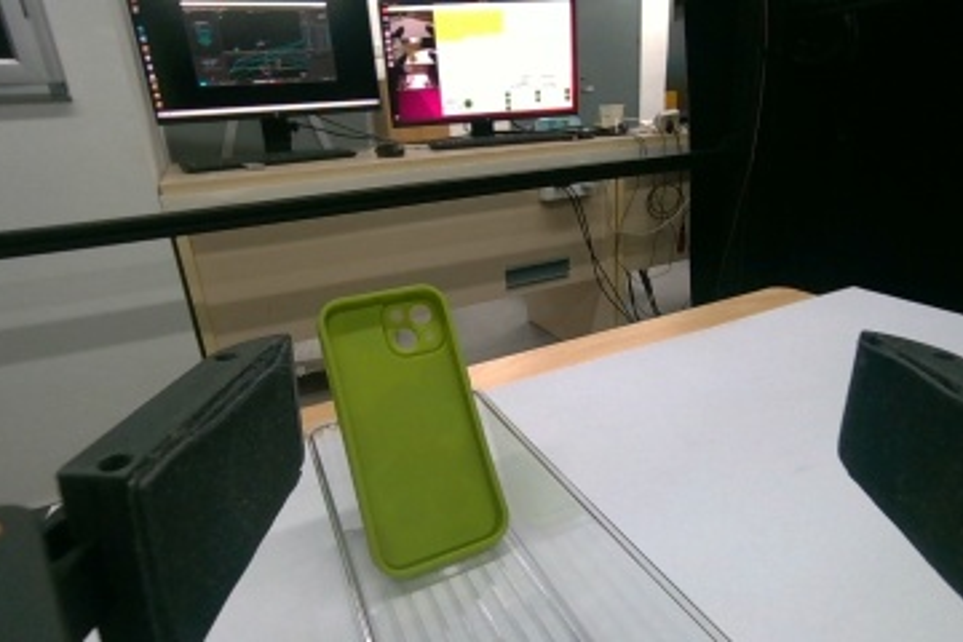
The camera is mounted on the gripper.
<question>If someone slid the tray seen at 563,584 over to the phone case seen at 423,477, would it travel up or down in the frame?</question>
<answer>Up</answer>
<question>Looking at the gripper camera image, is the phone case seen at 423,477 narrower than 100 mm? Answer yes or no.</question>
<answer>Yes</answer>
